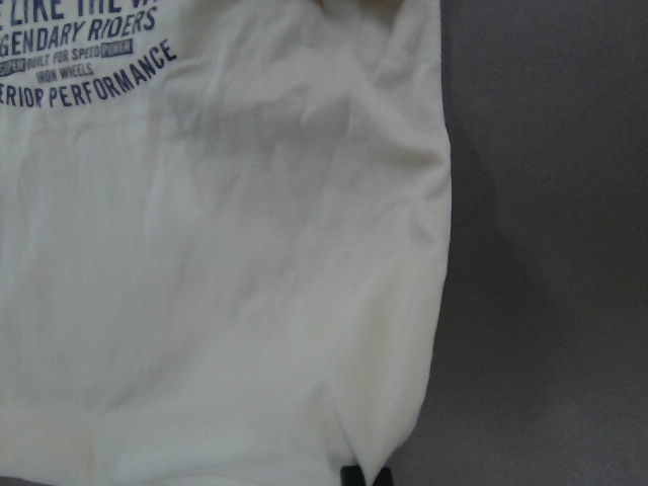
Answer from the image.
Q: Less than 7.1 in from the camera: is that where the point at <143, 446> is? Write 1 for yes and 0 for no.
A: 0
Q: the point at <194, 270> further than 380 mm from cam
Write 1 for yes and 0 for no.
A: 0
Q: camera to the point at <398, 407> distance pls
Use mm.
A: around 165 mm
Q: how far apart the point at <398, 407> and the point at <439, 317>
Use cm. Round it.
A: around 6 cm
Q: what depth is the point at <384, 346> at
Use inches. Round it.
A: around 7 in
